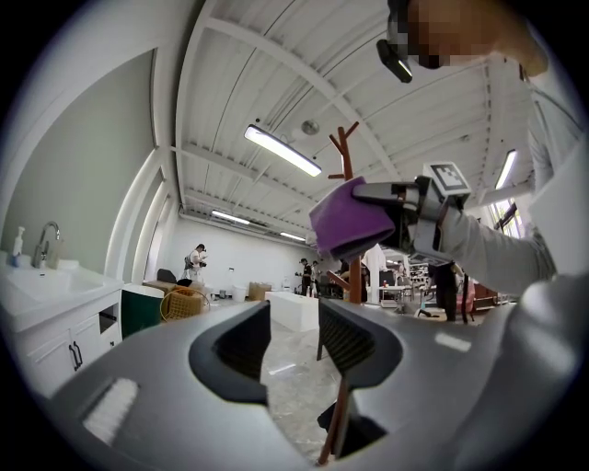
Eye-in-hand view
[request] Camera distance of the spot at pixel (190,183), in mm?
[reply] 2785 millimetres
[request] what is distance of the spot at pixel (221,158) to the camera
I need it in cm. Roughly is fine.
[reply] 206 centimetres
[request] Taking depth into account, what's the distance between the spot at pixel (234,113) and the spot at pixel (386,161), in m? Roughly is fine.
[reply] 2.25 metres
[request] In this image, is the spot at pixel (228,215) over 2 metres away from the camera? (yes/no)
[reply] yes
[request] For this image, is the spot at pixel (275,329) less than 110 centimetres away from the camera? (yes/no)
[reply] no
